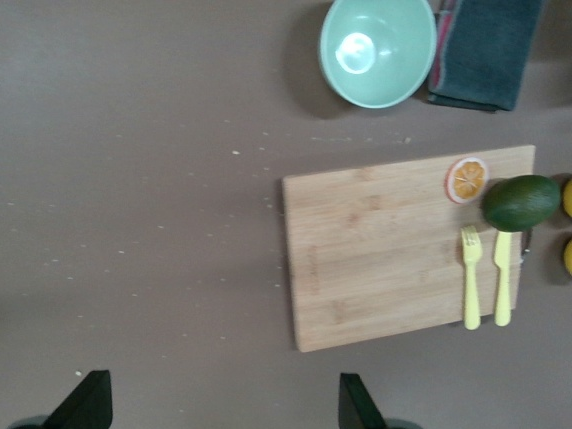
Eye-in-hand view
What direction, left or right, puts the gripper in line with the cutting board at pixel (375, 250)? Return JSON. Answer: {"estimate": "right"}
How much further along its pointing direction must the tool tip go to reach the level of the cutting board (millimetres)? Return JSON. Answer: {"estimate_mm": 329}
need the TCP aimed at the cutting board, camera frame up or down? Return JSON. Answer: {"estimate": "up"}
